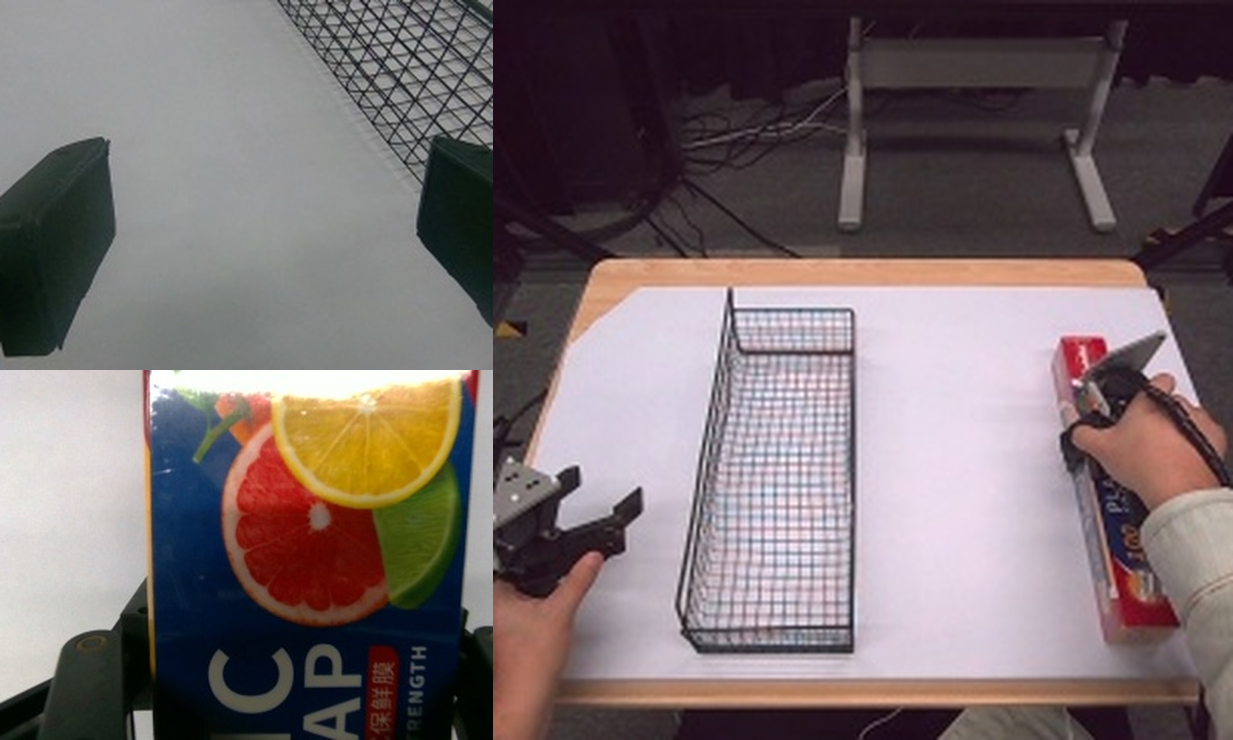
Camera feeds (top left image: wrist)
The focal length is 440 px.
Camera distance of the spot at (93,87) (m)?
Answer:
0.218
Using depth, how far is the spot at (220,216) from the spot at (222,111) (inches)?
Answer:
2.5
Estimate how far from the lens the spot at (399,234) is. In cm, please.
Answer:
17.7
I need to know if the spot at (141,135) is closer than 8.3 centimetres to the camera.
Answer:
nope
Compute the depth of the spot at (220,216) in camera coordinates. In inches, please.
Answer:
6.9
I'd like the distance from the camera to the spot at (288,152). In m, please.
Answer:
0.201
